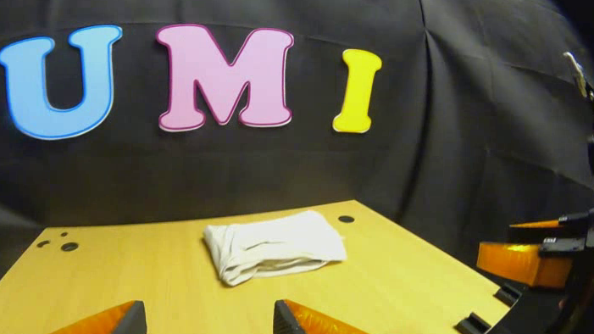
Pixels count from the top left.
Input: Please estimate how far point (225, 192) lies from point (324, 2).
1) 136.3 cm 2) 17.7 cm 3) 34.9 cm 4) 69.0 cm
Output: 4
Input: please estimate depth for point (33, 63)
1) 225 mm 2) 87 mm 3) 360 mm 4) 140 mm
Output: 3
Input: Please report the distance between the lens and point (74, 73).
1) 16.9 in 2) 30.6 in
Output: 1
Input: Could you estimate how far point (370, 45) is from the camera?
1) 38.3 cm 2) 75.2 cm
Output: 2
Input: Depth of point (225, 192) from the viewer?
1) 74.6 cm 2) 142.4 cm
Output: 1
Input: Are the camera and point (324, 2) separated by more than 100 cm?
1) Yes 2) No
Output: 2
